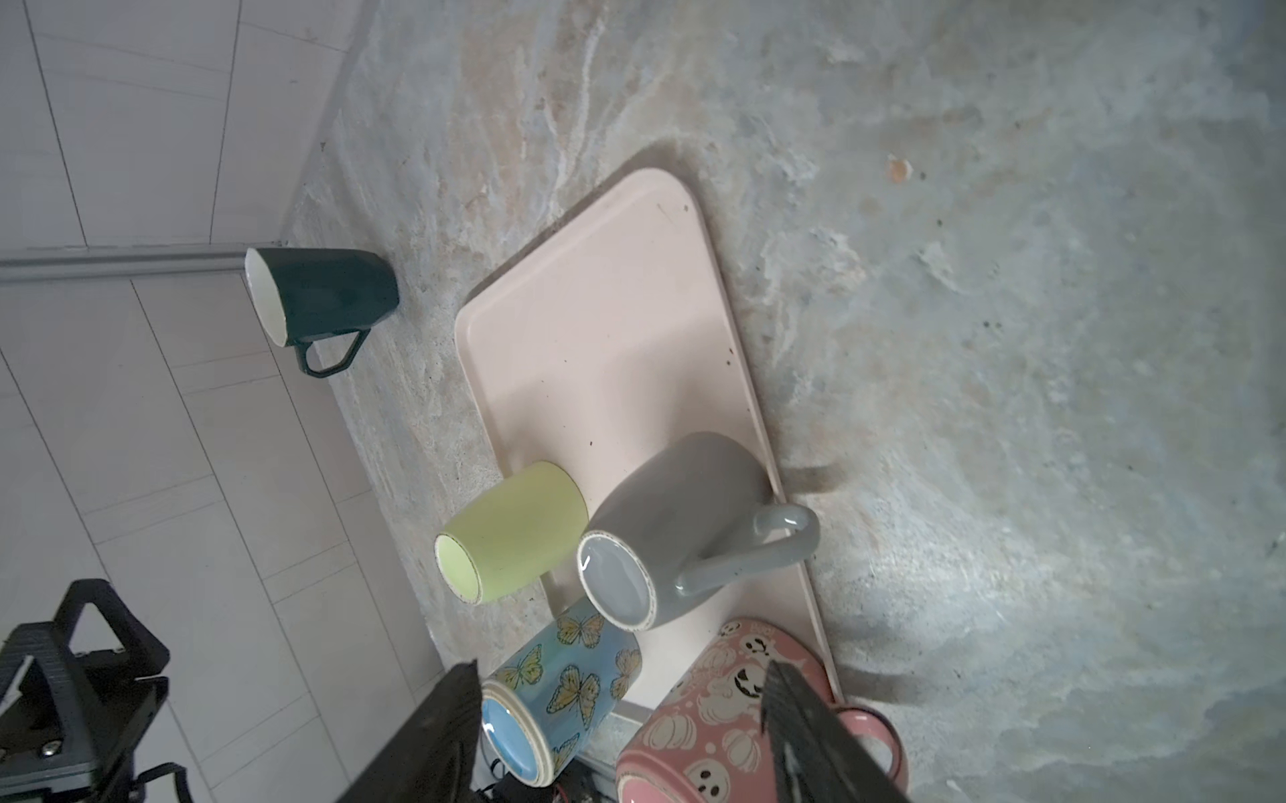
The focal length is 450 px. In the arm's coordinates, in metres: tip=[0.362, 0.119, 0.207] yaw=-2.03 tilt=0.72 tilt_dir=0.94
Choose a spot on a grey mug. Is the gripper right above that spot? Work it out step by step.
Grey mug: pixel (676, 530)
Spot straight below the gripper: (857, 432)
Gap right in the picture ≈ -0.056 m
Gap up in the picture ≈ -0.039 m
Picture right, in the arm's axes = (cos(yaw), sin(yaw)) = (cos(-2.03), sin(-2.03)) = (-0.443, -0.896)
Picture up, in the arm's axes = (-sin(yaw), cos(yaw)) = (0.896, -0.443)
Move = gap right · picture right + gap up · picture up = -0.056 · (-0.443, -0.896) + (-0.039) · (0.896, -0.443) = (-0.010, 0.067) m
New position = tip + move = (0.362, 0.119) + (-0.010, 0.067) = (0.352, 0.186) m
Length of the move = √((-0.010)² + 0.067²) = 0.068 m
Lined up (within 0.02 m)? 0.068 ≥ 0.02, so no
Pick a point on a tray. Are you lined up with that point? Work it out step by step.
Tray: pixel (596, 341)
Spot straight below the gripper: (857, 432)
Gap right in the picture ≈ -0.175 m
Gap up in the picture ≈ 0.025 m
Picture right, in the arm's axes = (cos(yaw), sin(yaw)) = (cos(-2.03), sin(-2.03)) = (-0.443, -0.896)
Picture up, in the arm's axes = (-sin(yaw), cos(yaw)) = (0.896, -0.443)
Move = gap right · picture right + gap up · picture up = -0.175 · (-0.443, -0.896) + 0.025 · (0.896, -0.443) = (0.100, 0.146) m
New position = tip + move = (0.362, 0.119) + (0.100, 0.146) = (0.462, 0.265) m
Length of the move = √(0.100² + 0.146²) = 0.177 m
Lined up (within 0.02 m)? 0.177 ≥ 0.02, so no
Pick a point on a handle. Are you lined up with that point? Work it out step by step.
Handle: pixel (712, 573)
Spot straight below the gripper: (857, 432)
Gap right in the picture ≈ -0.035 m
Gap up in the picture ≈ -0.052 m
Picture right, in the arm's axes = (cos(yaw), sin(yaw)) = (cos(-2.03), sin(-2.03)) = (-0.443, -0.896)
Picture up, in the arm's axes = (-sin(yaw), cos(yaw)) = (0.896, -0.443)
Move = gap right · picture right + gap up · picture up = -0.035 · (-0.443, -0.896) + (-0.052) · (0.896, -0.443) = (-0.031, 0.054) m
New position = tip + move = (0.362, 0.119) + (-0.031, 0.054) = (0.331, 0.173) m
Length of the move = √((-0.031)² + 0.054²) = 0.062 m
Lined up (within 0.02 m)? 0.062 ≥ 0.02, so no
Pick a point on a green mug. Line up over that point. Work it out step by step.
Green mug: pixel (506, 539)
Spot straight below the gripper: (857, 432)
Gap right in the picture ≈ -0.205 m
Gap up in the picture ≈ -0.107 m
Picture right, in the arm's axes = (cos(yaw), sin(yaw)) = (cos(-2.03), sin(-2.03)) = (-0.443, -0.896)
Picture up, in the arm's axes = (-sin(yaw), cos(yaw)) = (0.896, -0.443)
Move = gap right · picture right + gap up · picture up = -0.205 · (-0.443, -0.896) + (-0.107) · (0.896, -0.443) = (-0.005, 0.231) m
New position = tip + move = (0.362, 0.119) + (-0.005, 0.231) = (0.357, 0.350) m
Length of the move = √((-0.005)² + 0.231²) = 0.231 m
Lined up before the move (within 0.02 m)? 0.231 ≥ 0.02, so no
